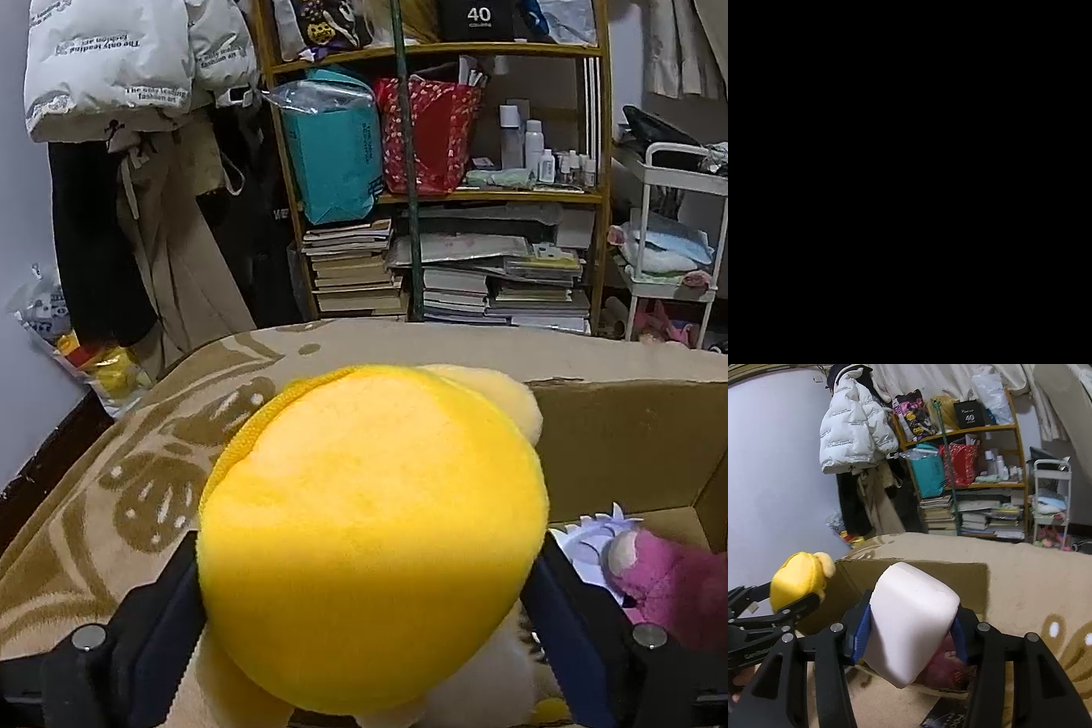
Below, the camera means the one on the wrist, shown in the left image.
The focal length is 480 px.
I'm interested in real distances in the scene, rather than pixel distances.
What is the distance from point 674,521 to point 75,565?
426mm

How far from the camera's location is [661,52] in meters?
0.788

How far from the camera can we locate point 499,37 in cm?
77.3

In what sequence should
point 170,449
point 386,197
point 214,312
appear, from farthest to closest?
1. point 214,312
2. point 386,197
3. point 170,449

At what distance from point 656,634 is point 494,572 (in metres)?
0.036

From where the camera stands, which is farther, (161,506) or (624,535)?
(161,506)

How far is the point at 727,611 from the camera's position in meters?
0.135

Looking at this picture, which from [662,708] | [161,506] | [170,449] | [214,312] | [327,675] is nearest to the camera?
[662,708]

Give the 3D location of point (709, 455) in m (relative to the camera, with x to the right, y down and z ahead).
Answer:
(0.204, 0.049, 0.229)

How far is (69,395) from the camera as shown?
1.085 meters

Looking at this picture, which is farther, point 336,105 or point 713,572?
point 336,105

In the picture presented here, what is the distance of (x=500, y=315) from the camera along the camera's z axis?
110.3 centimetres

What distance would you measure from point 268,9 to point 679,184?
2.808 feet

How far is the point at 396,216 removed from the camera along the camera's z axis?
1.040m

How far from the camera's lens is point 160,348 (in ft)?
3.462

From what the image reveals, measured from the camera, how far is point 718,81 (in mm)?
726

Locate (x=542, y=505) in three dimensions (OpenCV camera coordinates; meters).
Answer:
(0.040, 0.031, 0.099)

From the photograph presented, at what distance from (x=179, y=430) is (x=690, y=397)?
1.271 feet

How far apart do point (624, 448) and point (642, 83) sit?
1.176 m

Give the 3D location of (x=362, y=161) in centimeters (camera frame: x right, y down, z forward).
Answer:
(-0.5, -41.1, 92.3)

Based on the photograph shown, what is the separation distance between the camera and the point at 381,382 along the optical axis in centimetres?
11.1

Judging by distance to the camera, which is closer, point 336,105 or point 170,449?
point 170,449

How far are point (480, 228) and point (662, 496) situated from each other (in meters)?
0.890
